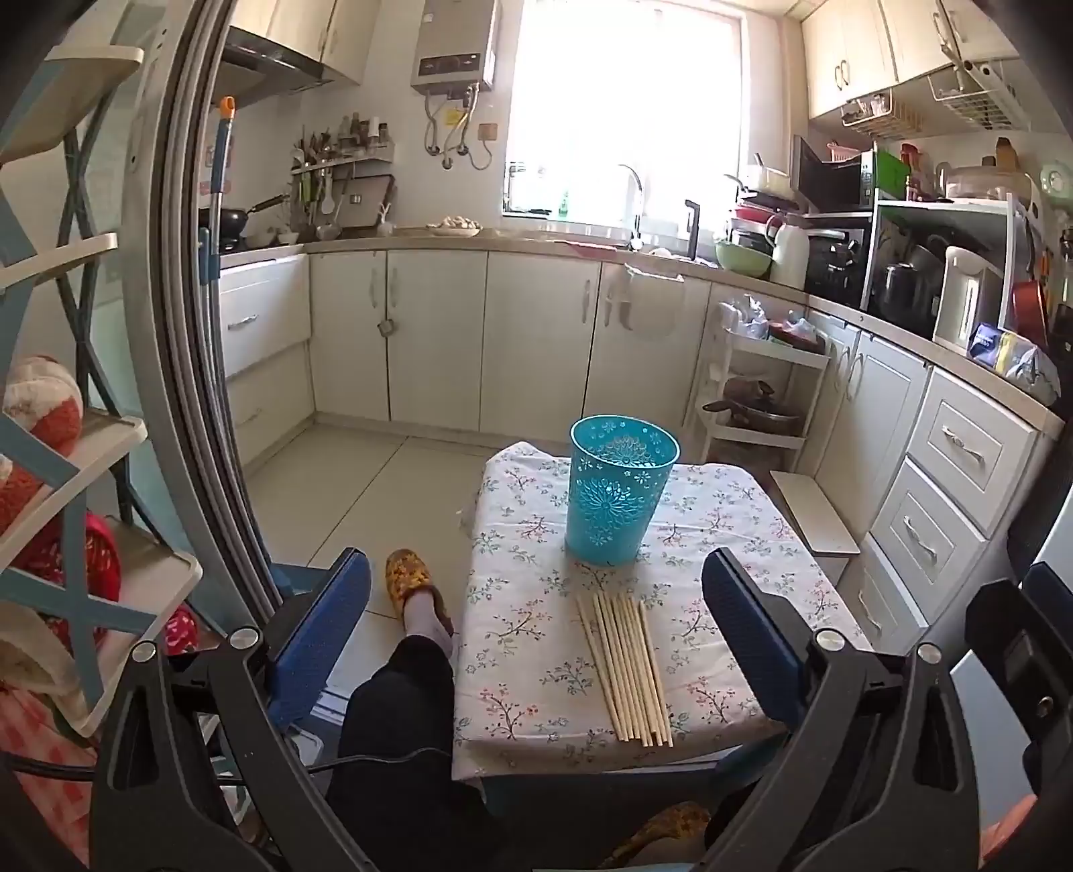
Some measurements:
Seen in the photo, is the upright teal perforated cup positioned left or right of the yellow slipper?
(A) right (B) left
A
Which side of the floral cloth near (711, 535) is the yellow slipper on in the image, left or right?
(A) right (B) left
B
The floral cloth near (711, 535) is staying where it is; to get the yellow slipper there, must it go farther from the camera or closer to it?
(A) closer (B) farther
A
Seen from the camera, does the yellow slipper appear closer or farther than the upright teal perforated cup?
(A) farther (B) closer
A
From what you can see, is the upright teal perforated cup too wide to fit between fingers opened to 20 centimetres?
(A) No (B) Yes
A
